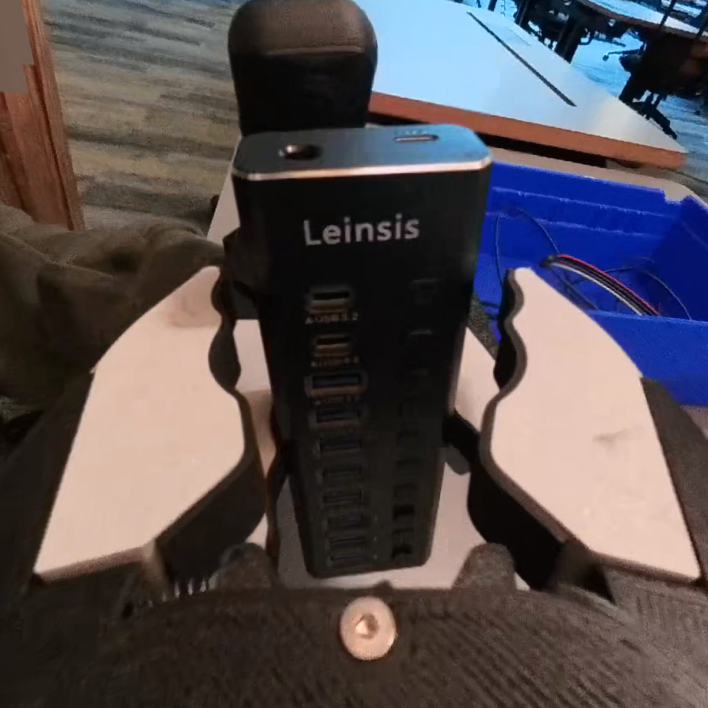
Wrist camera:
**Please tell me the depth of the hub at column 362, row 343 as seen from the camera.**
~115 mm

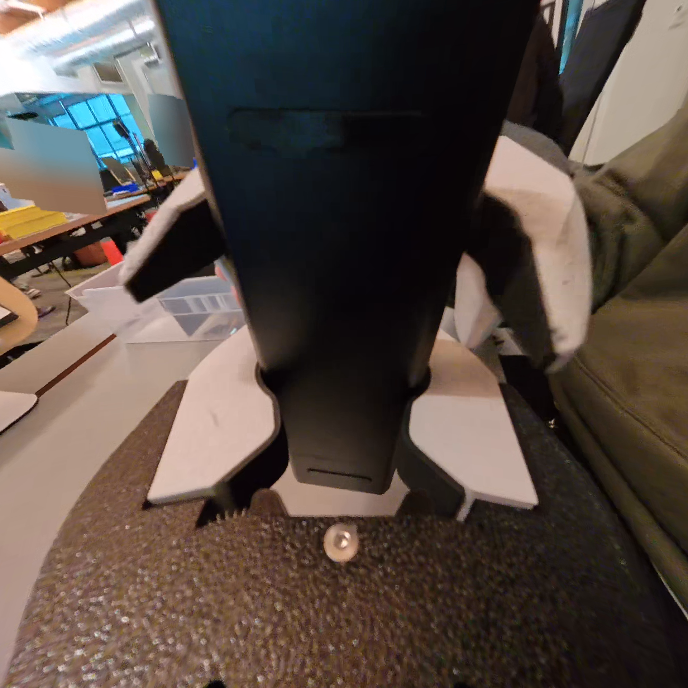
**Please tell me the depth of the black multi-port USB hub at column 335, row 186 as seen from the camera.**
~51 mm

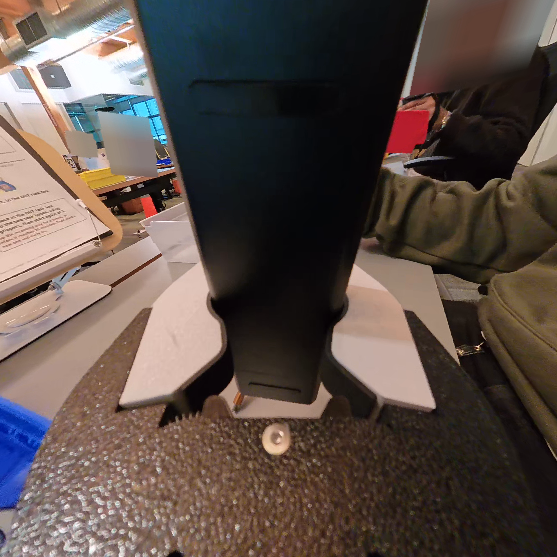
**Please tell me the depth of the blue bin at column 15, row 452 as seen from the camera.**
~221 mm

